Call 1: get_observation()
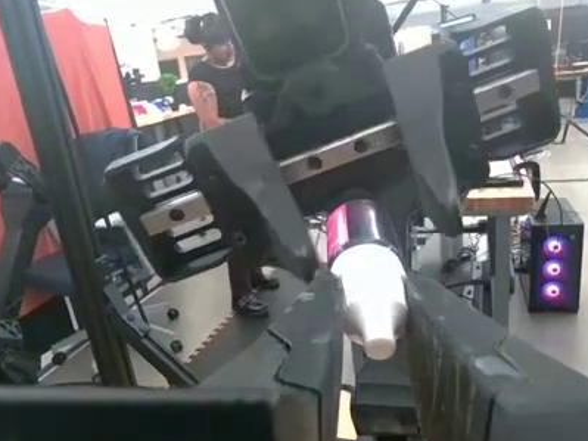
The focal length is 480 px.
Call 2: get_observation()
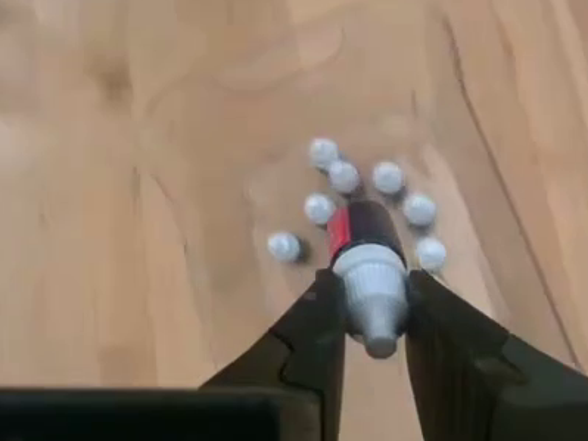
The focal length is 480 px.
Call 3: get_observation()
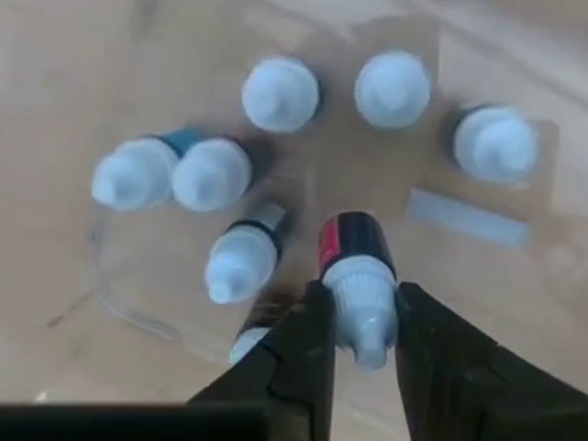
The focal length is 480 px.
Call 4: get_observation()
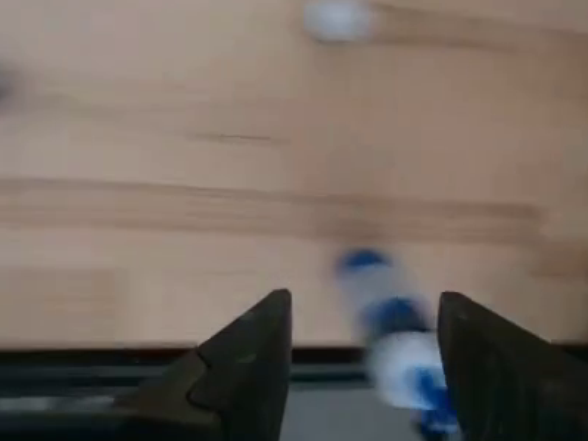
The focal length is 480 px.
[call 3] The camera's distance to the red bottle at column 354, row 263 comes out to 10.6 cm.
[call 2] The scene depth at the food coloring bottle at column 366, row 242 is 11.4 cm.
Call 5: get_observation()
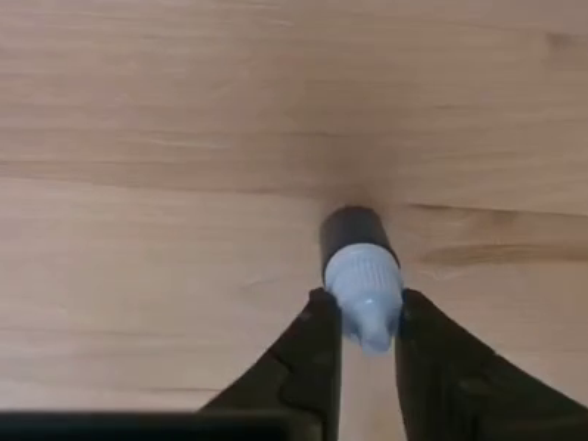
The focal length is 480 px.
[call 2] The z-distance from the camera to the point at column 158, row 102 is 39.5 cm.
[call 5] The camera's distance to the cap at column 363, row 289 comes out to 10.2 cm.
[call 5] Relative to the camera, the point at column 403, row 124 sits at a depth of 12.4 cm.
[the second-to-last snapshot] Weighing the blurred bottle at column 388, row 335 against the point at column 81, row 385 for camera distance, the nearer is the blurred bottle at column 388, row 335.
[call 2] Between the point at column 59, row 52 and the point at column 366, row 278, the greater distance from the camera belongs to the point at column 59, row 52.
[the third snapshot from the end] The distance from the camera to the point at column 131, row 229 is 17.7 cm.
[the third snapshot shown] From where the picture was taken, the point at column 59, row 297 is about 19.2 cm away.
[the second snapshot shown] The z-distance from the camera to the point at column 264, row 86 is 36.9 cm.
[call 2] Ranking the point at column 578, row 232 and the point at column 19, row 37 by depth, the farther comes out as the point at column 19, row 37.
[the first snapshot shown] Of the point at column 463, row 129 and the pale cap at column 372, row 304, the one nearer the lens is the pale cap at column 372, row 304.
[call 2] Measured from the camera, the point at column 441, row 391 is 8.0 cm away.
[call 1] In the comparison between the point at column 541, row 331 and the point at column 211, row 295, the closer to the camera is the point at column 541, row 331.
